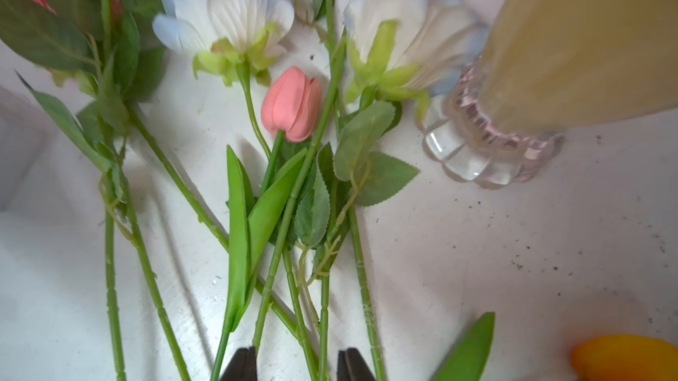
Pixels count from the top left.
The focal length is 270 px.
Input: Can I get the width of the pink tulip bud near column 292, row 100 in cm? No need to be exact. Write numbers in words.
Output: Four centimetres
